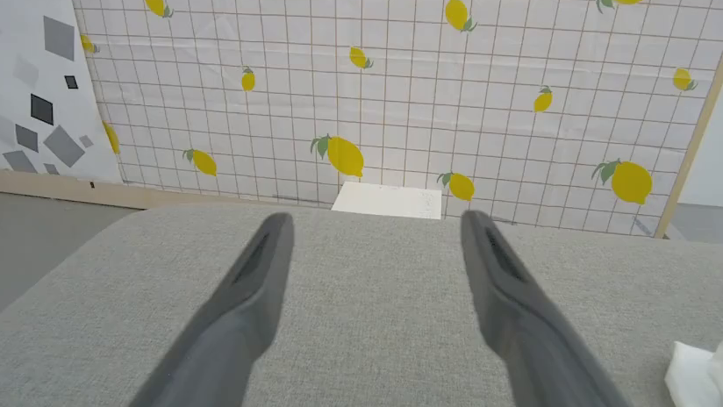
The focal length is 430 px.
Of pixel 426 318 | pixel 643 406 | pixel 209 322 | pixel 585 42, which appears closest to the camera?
pixel 209 322

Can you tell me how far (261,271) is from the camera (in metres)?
0.10

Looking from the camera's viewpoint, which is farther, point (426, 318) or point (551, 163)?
point (551, 163)

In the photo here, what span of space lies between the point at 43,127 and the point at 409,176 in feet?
3.00

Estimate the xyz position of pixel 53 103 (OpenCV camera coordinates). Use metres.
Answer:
(-0.738, -0.240, 1.009)

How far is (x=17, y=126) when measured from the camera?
1061 mm

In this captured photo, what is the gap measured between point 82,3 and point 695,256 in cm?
111.3

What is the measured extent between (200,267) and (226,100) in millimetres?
659

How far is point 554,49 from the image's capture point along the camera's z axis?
2.564ft

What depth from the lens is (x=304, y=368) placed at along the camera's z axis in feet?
0.87

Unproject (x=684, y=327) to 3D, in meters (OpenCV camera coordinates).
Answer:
(0.224, 0.086, 0.295)

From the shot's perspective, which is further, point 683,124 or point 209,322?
point 683,124

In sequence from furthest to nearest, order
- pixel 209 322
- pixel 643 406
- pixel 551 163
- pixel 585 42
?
pixel 551 163 → pixel 585 42 → pixel 643 406 → pixel 209 322

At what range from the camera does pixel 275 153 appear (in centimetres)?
98.1

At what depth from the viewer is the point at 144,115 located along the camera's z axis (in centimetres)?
98.9

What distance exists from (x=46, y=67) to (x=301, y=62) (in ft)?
1.99

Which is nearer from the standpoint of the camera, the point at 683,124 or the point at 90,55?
the point at 683,124

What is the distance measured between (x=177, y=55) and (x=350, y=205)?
0.48 metres

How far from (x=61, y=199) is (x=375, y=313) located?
1216 millimetres

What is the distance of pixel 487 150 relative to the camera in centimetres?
89.7

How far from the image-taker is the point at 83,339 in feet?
0.95

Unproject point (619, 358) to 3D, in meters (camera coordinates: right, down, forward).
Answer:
(0.159, 0.096, 0.267)

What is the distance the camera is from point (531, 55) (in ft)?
2.60
